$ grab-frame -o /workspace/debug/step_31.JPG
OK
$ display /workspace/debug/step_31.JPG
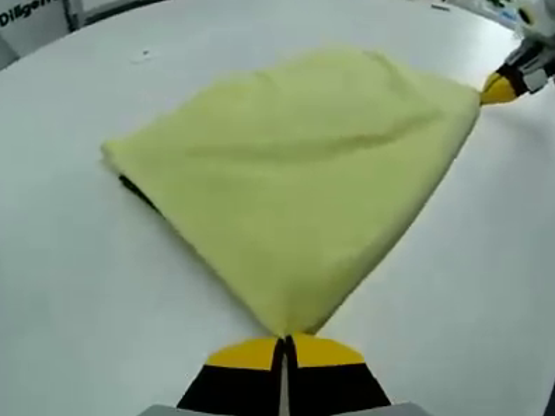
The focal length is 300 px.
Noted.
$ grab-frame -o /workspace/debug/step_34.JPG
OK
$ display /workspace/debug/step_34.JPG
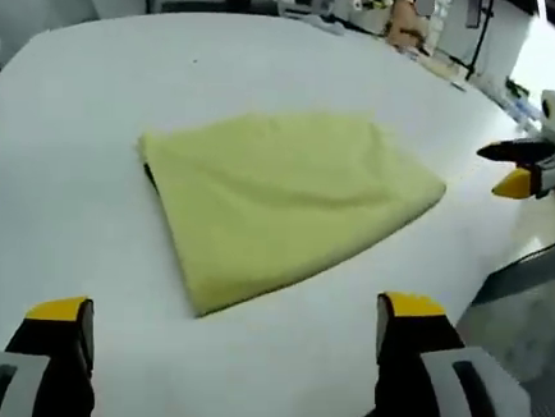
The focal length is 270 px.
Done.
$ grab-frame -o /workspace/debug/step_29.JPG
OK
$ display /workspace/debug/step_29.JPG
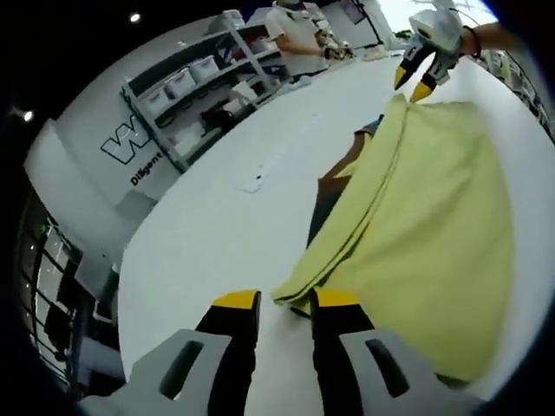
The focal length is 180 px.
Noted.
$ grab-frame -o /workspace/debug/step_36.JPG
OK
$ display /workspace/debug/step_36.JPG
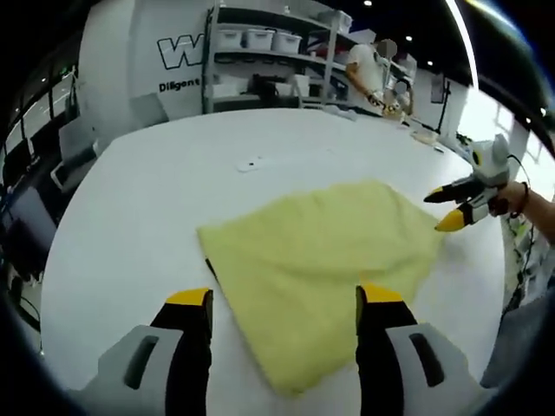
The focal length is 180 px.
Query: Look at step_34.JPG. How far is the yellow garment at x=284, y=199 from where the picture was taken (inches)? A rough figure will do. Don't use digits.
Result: Eleven inches.
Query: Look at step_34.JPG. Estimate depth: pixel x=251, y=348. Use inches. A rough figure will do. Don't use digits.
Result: Seven inches.
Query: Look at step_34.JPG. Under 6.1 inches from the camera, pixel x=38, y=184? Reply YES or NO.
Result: NO.
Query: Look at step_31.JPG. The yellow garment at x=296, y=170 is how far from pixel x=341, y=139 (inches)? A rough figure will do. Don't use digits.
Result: Two inches.
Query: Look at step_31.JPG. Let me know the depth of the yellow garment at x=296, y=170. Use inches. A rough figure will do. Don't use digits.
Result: Eight inches.
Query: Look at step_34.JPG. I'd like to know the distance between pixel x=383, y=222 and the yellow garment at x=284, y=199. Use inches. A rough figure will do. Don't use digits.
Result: Five inches.
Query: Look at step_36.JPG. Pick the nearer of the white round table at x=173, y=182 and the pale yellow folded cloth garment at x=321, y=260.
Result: The pale yellow folded cloth garment.
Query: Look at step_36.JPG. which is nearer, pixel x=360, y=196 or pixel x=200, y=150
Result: Pixel x=360, y=196.
